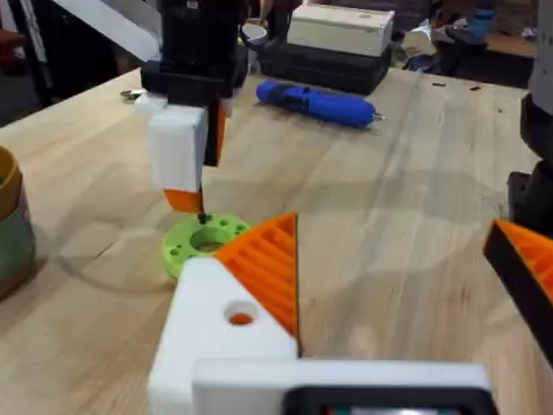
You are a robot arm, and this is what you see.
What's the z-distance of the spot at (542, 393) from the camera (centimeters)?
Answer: 30.3
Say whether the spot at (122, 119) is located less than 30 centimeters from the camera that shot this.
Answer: No.
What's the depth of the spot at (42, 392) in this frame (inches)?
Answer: 11.8
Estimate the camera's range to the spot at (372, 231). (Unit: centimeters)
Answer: 45.4
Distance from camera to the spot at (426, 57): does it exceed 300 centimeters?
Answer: No.
